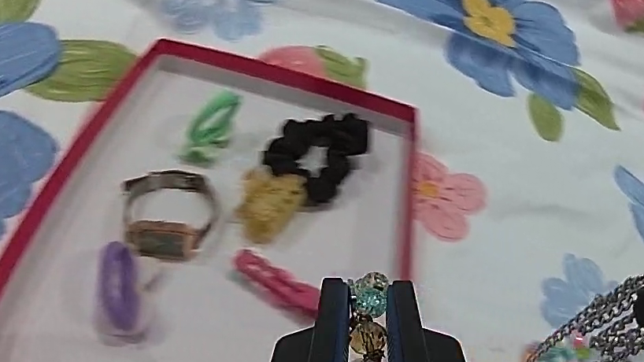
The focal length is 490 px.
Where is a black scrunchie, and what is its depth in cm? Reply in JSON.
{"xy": [346, 138], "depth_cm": 32.5}
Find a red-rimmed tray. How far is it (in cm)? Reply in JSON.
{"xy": [31, 351], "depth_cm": 18.7}
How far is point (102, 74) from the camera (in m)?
0.321
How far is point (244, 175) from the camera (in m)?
0.315
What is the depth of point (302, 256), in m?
0.286
